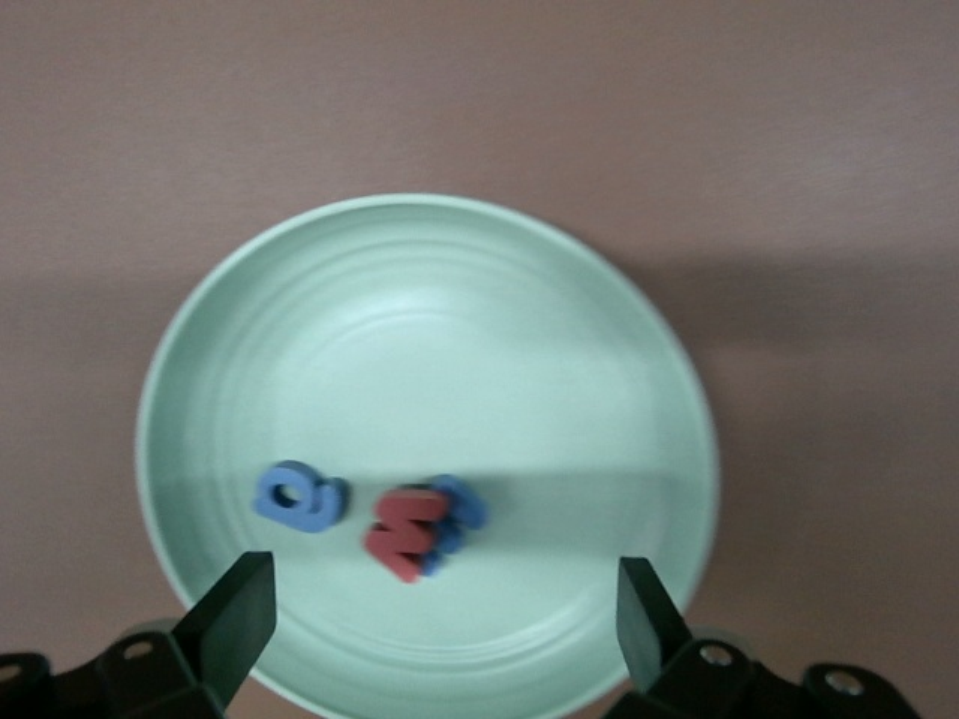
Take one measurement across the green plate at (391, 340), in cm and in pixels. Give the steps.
Actual size ≈ 19.7 cm
Edge pixels: (138, 456), (715, 456)
Apparent size = 715 - 138 = 577 px
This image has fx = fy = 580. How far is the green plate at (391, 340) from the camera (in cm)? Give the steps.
Depth = focal length * actual size / apparent size = 580 * 19.7 / 577 = 19.8 cm
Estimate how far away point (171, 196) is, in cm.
21.1
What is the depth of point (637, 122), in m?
0.195
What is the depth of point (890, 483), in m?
0.213
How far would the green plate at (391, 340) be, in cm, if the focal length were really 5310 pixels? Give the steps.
Depth = focal length * actual size / apparent size = 5310 * 19.7 / 577 = 181.3 cm
